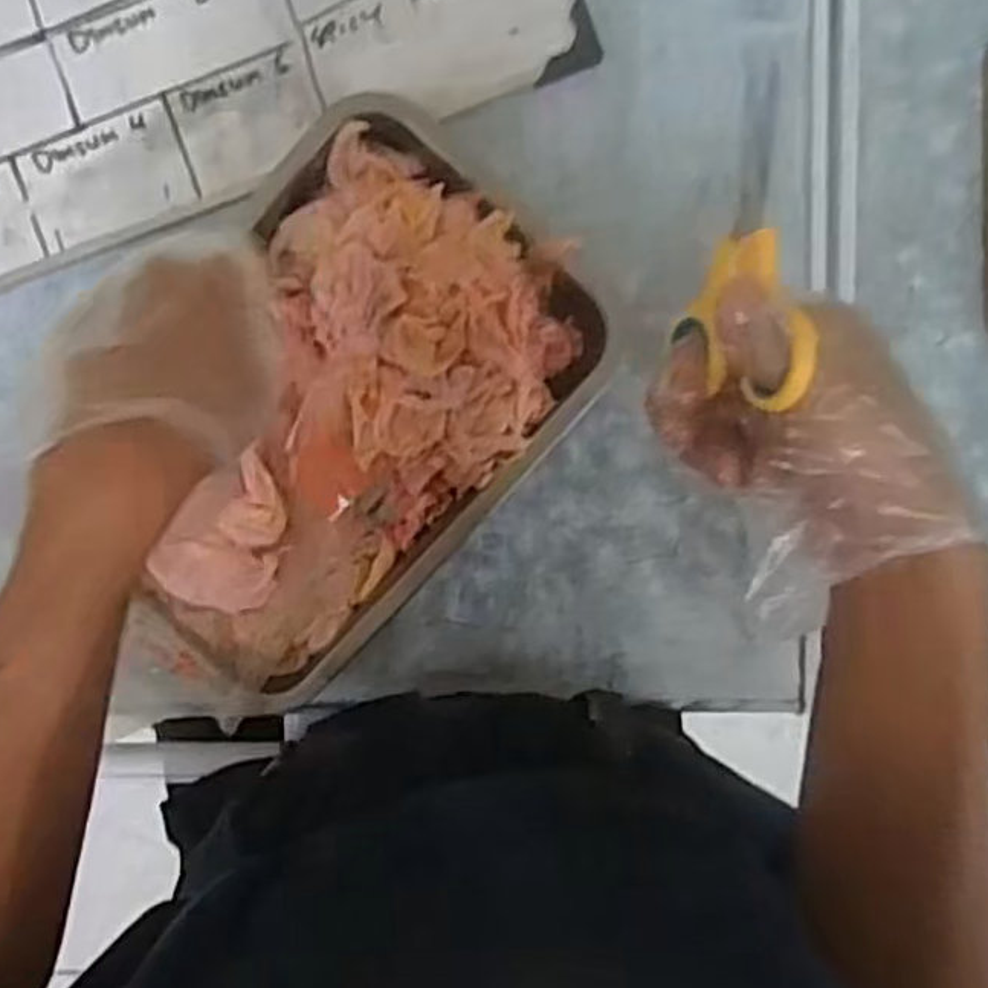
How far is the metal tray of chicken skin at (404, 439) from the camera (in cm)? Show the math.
Edge pixels: (514, 213), (147, 611)
Actual size ~ 29.8 cm
Apparent size = sqrt((514 - 147)**2 + (611 - 213)**2) = 541 px
Focal length ~ 1010 px
Depth = focal length * actual size / apparent size = 1010 * 29.8 / 541 = 55.6 cm
